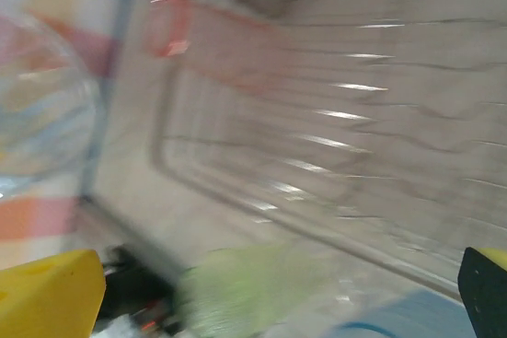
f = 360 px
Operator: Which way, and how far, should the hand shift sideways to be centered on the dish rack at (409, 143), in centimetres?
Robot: Right by 12.4 cm
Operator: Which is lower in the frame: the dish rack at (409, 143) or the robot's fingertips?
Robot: The robot's fingertips
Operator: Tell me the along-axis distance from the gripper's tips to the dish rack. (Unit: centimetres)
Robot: 23.3 cm
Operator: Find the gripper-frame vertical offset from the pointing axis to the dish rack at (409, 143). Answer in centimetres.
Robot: Down by 8.8 cm
